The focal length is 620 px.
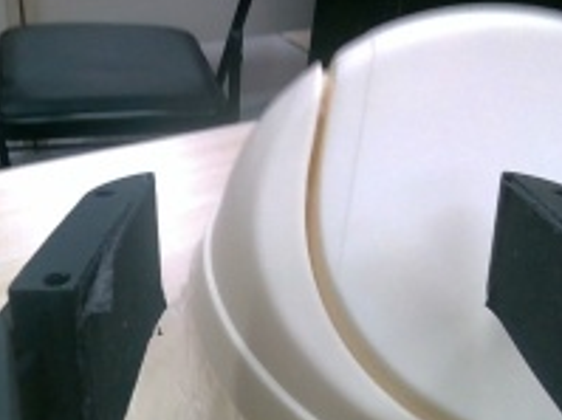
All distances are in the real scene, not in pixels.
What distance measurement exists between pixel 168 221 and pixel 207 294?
0.817 feet

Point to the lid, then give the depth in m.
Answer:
[458, 210], 0.120 m

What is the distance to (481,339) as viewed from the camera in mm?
105

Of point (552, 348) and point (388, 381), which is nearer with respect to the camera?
point (552, 348)

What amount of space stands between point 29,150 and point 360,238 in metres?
0.991

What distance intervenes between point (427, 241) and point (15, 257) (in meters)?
0.280

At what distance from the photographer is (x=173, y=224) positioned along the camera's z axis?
1.247 feet

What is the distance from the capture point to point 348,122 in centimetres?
13.5

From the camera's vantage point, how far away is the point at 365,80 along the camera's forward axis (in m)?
0.138

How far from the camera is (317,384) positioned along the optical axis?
0.378ft

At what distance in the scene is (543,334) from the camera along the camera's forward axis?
0.289 ft

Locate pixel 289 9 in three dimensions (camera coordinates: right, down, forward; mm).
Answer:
(25, -601, 1809)

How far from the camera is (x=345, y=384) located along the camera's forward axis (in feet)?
0.373

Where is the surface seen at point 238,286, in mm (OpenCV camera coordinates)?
(-9, 16, 130)

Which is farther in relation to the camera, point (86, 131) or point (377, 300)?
point (86, 131)

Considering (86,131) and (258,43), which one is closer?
(86,131)

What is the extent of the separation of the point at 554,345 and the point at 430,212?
0.141ft

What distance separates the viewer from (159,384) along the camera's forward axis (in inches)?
11.03
